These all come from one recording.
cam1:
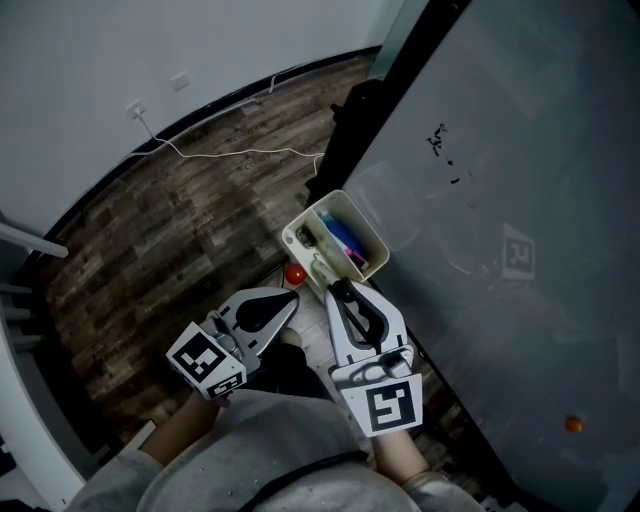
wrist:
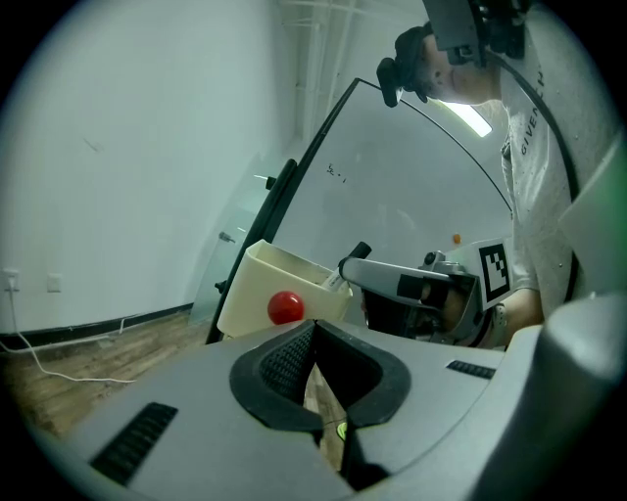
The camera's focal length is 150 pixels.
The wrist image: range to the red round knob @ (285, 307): 0.123 m.
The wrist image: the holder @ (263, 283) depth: 0.139 m.
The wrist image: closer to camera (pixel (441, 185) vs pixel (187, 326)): Pixel (441, 185).
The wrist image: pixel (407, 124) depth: 0.391 m.
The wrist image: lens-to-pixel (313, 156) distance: 0.290 m.
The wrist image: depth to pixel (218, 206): 1.575 m.
